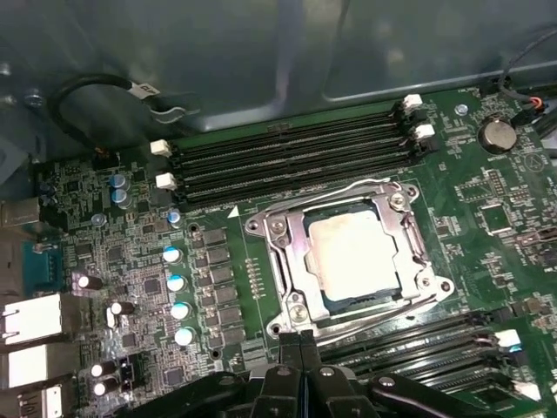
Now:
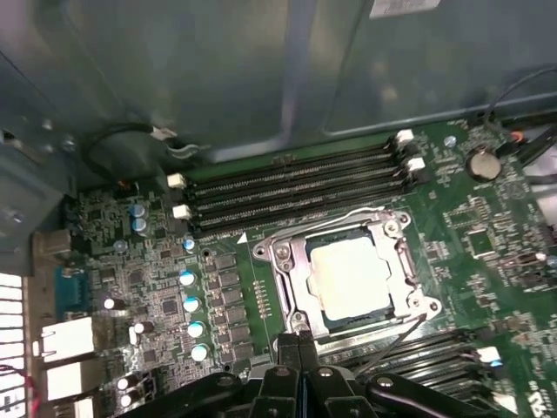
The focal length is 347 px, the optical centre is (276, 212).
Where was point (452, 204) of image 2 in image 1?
[464, 176]
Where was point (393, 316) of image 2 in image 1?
[400, 297]
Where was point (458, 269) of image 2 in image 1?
[471, 246]
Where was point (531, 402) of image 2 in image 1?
[554, 393]
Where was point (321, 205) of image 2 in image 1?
[320, 177]
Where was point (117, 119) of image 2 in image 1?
[90, 69]
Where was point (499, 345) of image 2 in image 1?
[519, 328]
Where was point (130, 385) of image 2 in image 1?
[105, 372]
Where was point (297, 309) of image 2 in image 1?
[293, 289]
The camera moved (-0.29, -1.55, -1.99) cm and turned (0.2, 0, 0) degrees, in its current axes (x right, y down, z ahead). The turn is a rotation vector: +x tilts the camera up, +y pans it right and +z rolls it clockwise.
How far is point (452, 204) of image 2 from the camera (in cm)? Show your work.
In image 1: (464, 176)
Lens distortion: small
Without the rotation = (464, 176) rotated by (-0.2, 0, 0) degrees = (464, 177)
Shift in y = 177 - 204 = -27 px
Pixels from centre = 177 - 212 = -35 px
Depth = (focal length · move down - pixels from centre · move ahead) / shift = (347 · (-1.55) - (-35) · (-1.99)) / (-27) = (-537.85 - 69.65) / (-27) = -607.5 / (-27) = 22.5 cm
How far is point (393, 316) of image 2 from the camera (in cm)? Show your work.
In image 1: (400, 297)
Lens distortion: small
Without the rotation = (400, 297) rotated by (-0.2, 0, 0) degrees = (400, 298)
Shift in y = 298 - 316 = -18 px
Pixels from centre = 298 - 212 = 86 px
Depth = (focal length · move down - pixels from centre · move ahead) / shift = (347 · (-1.55) - 86 · (-1.99)) / (-18) = (-537.85 - (-171.14)) / (-18) = -366.71 / (-18) = 20.4 cm
